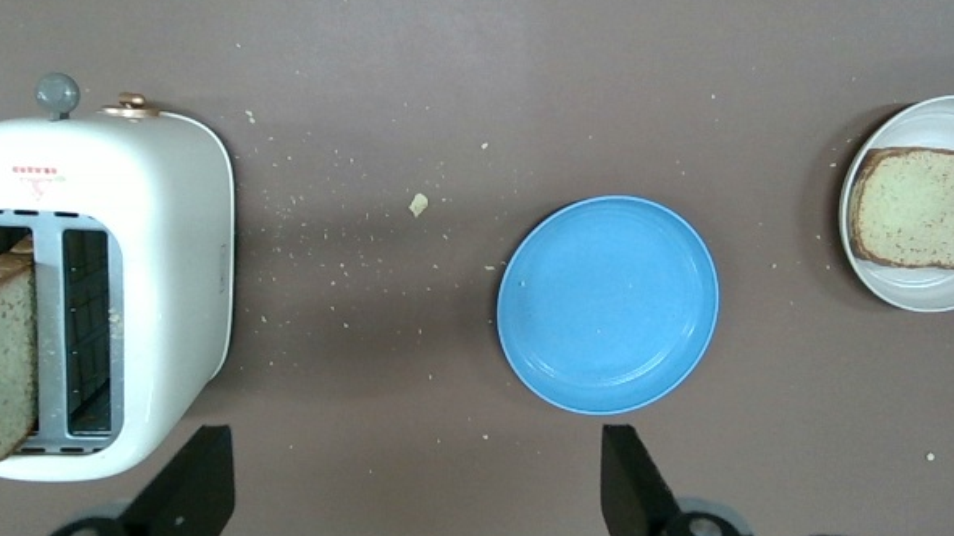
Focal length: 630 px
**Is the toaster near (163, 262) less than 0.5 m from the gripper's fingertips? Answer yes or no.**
Yes

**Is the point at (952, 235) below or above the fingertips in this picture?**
Above

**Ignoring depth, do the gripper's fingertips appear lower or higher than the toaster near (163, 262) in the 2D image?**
Lower

